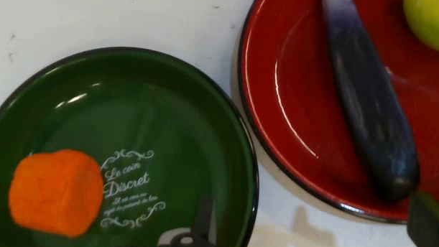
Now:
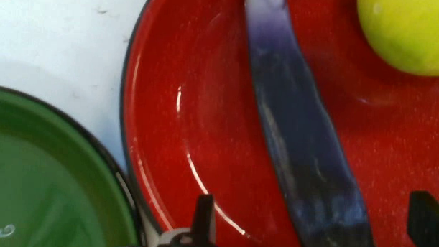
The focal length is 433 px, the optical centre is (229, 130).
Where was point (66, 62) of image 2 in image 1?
[190, 40]
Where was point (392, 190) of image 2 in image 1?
[428, 135]
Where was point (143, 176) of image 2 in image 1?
[255, 113]
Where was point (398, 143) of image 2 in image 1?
[432, 102]
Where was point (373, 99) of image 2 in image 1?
[413, 71]
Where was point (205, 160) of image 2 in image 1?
[291, 110]
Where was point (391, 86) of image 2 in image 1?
[427, 62]
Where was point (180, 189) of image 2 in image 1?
[275, 126]
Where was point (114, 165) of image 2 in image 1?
[233, 105]
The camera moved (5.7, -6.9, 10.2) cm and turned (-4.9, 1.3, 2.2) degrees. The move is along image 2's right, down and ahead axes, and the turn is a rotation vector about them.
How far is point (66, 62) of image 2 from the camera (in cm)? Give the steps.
Match in image 1: (190, 40)
Lens distortion: small
Without the rotation = (190, 40) rotated by (4.9, -1.3, -2.2) degrees = (175, 2)
Parallax in x = 175 − 66 = 109 px
Pixels from centre = 175 − 229 = -54 px
Depth = (focal length × move right − pixels from centre × move ahead) / parallax = (433 × 5.7 − (-54) × 10.2) / 109 = (2468.1 − (-550.8)) / 109 = 3018.9 / 109 = 27.7 cm
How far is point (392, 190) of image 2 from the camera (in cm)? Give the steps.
Match in image 1: (428, 135)
Lens distortion: small
Without the rotation = (428, 135) rotated by (4.9, -1.3, -2.2) degrees = (416, 91)
Parallax in y = 91 − 190 = -99 px
Pixels from centre = 91 − 130 = -39 px
Depth = (focal length × move down − pixels from centre × move ahead) / parallax = (433 × (-6.9) − (-39) × 10.2) / (-99) = (-2987.7 − (-397.8)) / (-99) = -2589.9 / (-99) = 26.2 cm
